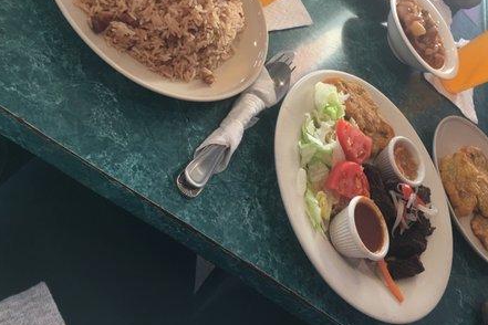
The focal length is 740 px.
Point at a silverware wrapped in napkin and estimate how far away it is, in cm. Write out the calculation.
Location: (237, 124)
Edge pixels: (182, 192), (293, 53)
Size in pixels = √((293 − 182)² + (192 − 53)²) = 178 px
Real size ≈ 18.1 cm
Depth = focal length × real size / size in pixels = 740 × 18.1 / 178 = 75.2 cm
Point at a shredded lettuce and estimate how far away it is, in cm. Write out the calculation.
Location: (320, 153)
Edge pixels: (313, 227), (325, 84)
Size in pixels = √((325 − 313)² + (227 − 84)²) = 144 px
Real size ≈ 15.8 cm
Depth = focal length × real size / size in pixels = 740 × 15.8 / 144 = 81.2 cm
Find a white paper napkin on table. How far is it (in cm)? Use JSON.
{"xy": [282, 4], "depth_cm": 93.0}
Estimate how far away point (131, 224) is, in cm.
86.4
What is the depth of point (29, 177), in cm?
81.5
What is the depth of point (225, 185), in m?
0.738
